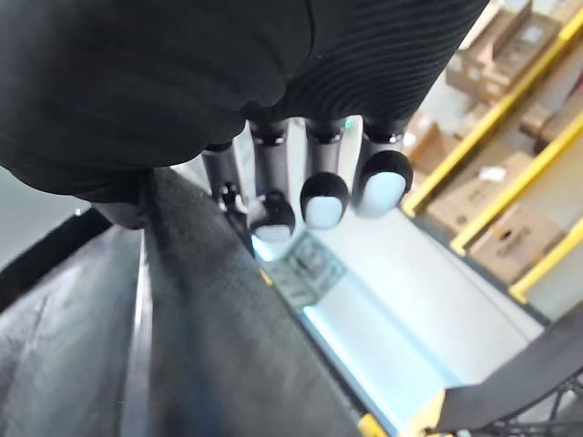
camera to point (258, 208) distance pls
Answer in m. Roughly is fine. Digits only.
0.12

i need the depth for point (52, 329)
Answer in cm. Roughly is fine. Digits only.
18

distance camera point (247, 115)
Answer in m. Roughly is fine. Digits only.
0.10

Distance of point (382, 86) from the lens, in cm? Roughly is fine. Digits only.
8

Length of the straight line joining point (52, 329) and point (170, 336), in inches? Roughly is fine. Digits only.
6

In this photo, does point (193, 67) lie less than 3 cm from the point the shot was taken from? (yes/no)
No

